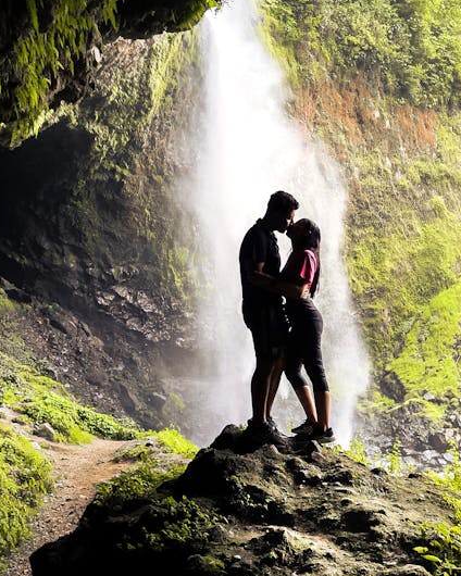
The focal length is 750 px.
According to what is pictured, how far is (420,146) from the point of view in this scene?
22788 millimetres

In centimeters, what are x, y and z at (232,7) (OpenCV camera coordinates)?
(7, -738, 1995)

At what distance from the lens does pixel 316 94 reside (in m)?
21.3

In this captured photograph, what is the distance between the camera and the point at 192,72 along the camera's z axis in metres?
18.3

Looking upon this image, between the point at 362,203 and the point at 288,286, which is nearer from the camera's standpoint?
the point at 288,286

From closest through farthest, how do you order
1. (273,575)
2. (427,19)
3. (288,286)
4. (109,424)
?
(273,575), (288,286), (109,424), (427,19)

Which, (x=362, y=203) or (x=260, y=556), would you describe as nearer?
(x=260, y=556)

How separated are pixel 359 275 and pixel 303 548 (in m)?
17.0

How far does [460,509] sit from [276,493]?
1315 millimetres

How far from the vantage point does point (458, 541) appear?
14.1 feet

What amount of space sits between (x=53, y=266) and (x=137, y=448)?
7155 mm

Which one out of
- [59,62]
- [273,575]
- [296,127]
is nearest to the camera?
[273,575]

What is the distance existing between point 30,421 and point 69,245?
6.36 metres

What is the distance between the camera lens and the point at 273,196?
19.3 ft

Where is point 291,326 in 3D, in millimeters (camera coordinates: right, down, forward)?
(491, 308, 5914)

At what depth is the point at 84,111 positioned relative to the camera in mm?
15513

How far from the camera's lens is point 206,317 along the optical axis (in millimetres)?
18873

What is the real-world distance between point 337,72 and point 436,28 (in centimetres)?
524

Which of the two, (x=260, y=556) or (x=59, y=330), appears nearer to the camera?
(x=260, y=556)

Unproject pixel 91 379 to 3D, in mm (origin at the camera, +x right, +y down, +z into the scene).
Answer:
(-2959, 1982, 16310)

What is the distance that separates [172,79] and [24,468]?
36.5 feet

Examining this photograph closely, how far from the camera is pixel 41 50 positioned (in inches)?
253

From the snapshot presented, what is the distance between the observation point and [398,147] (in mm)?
22349
